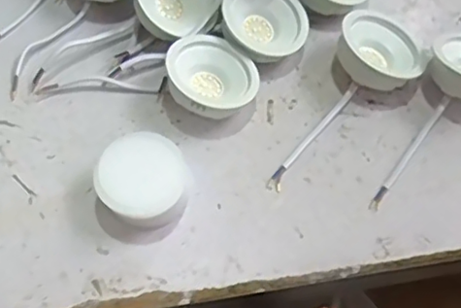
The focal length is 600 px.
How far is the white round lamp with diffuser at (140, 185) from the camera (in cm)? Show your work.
Edge pixels: (140, 131), (140, 227)
Actual size ≈ 6.8 cm
Size in the image = 227 - 131 = 96 px
Depth = focal length * actual size / size in the image = 600 * 6.8 / 96 = 42.5 cm
